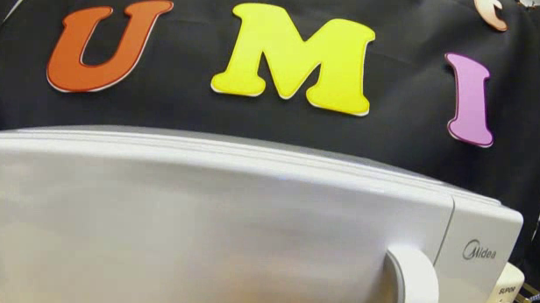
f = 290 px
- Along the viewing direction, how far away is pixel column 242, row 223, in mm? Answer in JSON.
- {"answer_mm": 104}
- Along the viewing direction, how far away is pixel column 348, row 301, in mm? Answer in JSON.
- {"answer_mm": 108}
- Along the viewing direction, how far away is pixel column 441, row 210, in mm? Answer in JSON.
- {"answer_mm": 110}
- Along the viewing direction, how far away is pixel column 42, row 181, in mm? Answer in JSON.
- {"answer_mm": 98}
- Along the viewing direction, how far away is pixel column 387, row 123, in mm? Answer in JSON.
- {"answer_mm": 572}
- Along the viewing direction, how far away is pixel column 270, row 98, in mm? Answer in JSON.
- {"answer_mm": 573}
